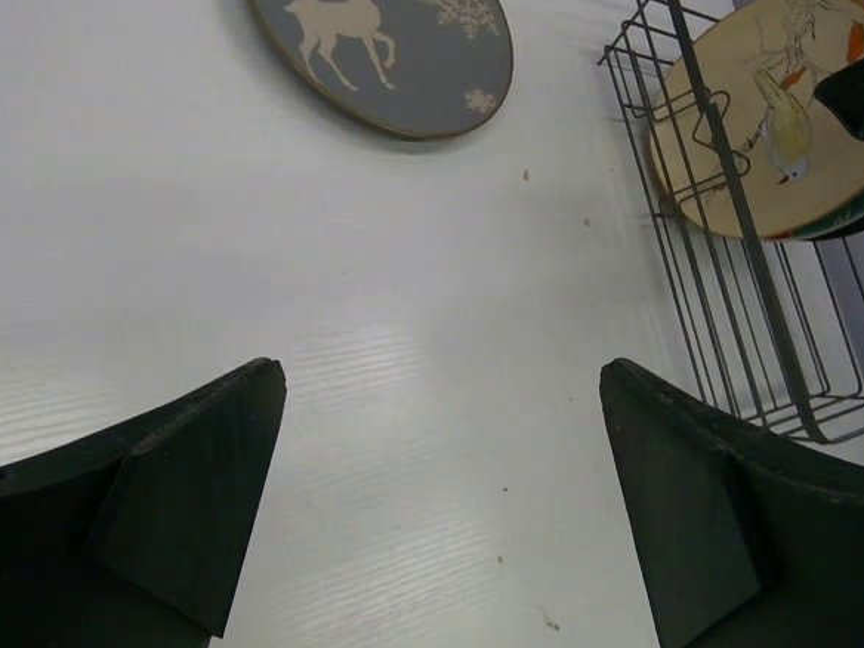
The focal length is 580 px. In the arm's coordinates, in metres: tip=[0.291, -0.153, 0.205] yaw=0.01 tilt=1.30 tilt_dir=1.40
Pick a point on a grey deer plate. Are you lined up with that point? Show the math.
Grey deer plate: pixel (392, 25)
Going straight down, the gripper lands at: (256, 446)
Error right in the picture ≈ 0.057 m
Error up in the picture ≈ 0.302 m
Picture right, in the arm's axes = (cos(yaw), sin(yaw)) = (cos(0.01), sin(0.01)) = (1.000, 0.010)
Picture up, in the arm's axes = (-sin(yaw), cos(yaw)) = (-0.010, 1.000)
Move = error right · picture right + error up · picture up = 0.057 · (1.000, 0.010) + 0.302 · (-0.010, 1.000) = (0.054, 0.303) m
Target = tip + move = (0.291, -0.153) + (0.054, 0.303) = (0.345, 0.150) m
Length of the move = √(0.054² + 0.303²) = 0.308 m
Lined up (within 0.02 m)? 0.308 ≥ 0.02, so no
